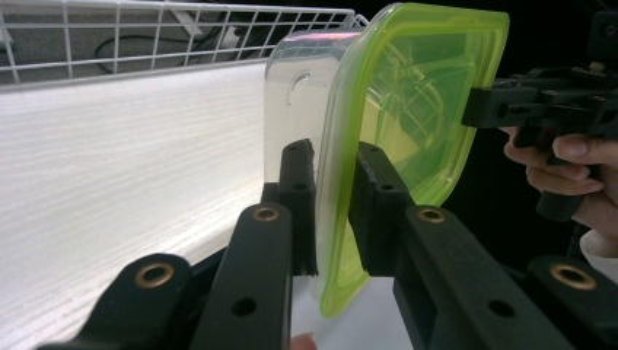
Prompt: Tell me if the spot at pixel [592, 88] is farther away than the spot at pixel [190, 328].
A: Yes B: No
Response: A

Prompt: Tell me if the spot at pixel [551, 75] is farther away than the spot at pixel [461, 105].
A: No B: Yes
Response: B

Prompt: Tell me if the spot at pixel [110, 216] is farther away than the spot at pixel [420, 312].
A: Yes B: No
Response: A

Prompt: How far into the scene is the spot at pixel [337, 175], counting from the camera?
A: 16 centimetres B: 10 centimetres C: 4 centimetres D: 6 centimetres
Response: B

